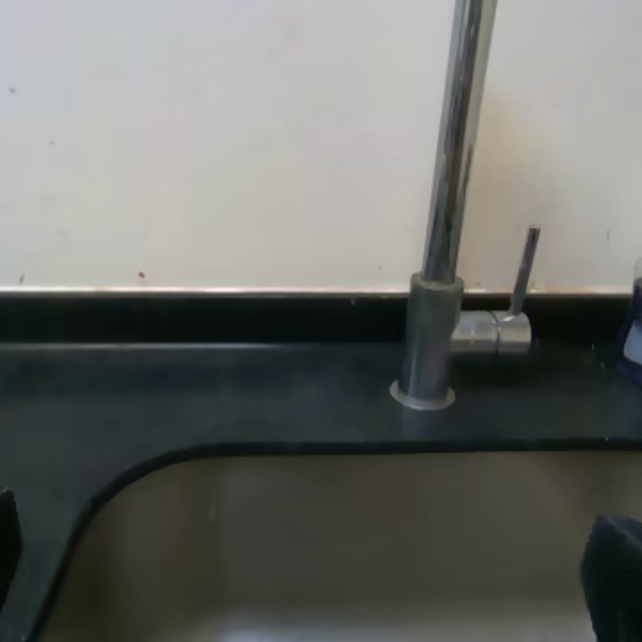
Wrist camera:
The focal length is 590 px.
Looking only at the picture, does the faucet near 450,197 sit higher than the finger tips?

yes

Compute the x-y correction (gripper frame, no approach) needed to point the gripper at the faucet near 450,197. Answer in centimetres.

right 9.0 and down 3.0

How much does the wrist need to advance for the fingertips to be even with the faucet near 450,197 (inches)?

11.6

